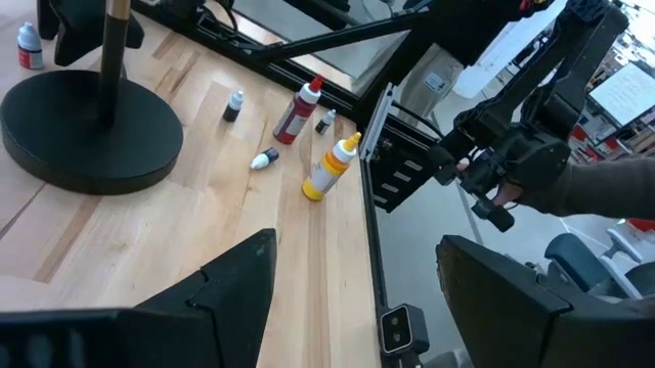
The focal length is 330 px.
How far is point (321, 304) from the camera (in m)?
0.371
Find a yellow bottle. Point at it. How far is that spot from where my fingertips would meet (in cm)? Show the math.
Where the fingertips would meet: pixel (361, 245), depth ≈ 11.0 cm
Yellow bottle: pixel (333, 165), depth ≈ 42.4 cm
Forward = object depth - fingertip depth = 42.4 - 11.0 = 31.4 cm
Right of the fingertips ≈ -0.6 cm
Down from the fingertips ≈ -4.7 cm
Straight-line distance = √(forward² + right² + down²) = √(31.4² + (-0.6)² + (-4.7)²) = 31.8 cm
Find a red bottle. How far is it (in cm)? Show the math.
Location: (301, 106)
Edges: (280, 142), (320, 76)
Size in the image = √((320 - 280)² + (142 - 76)²) = 77 px
True size ≈ 11.5 cm
Distance from the camera = focal length × true size / size in the image = 330 × 11.5 / 77 = 49.3 cm
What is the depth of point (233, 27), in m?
0.595
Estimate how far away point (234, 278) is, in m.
0.070
